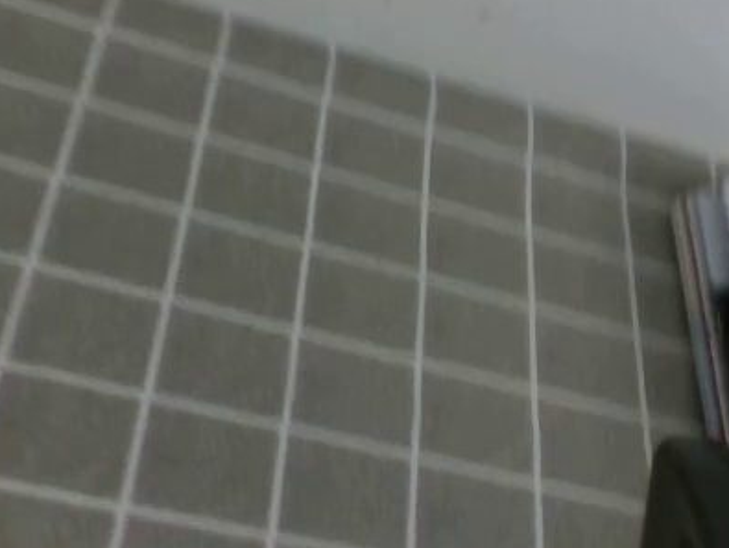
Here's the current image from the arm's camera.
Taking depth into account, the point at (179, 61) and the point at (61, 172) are 0.09 m apart.
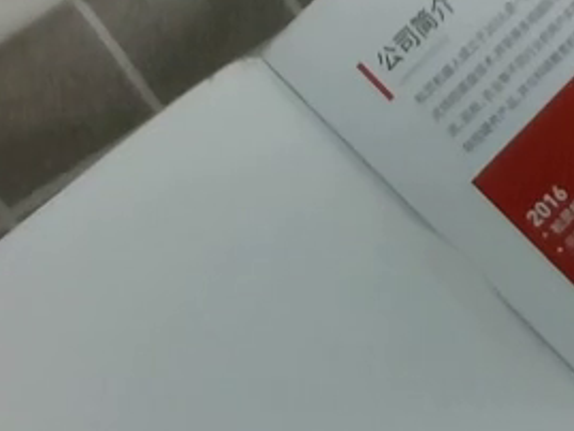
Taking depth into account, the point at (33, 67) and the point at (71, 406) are 0.11 m apart.
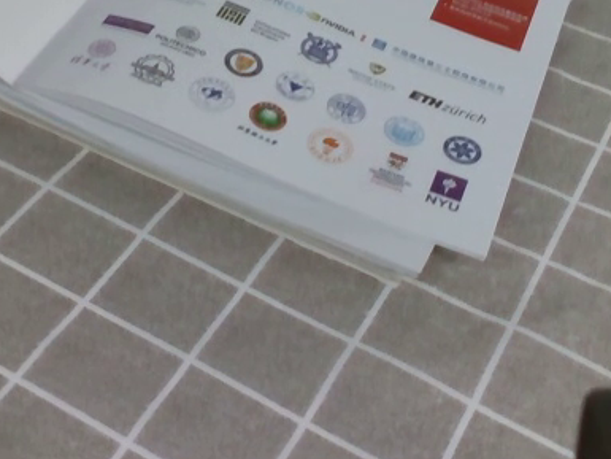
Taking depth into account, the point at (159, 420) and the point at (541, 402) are 0.14 m apart.
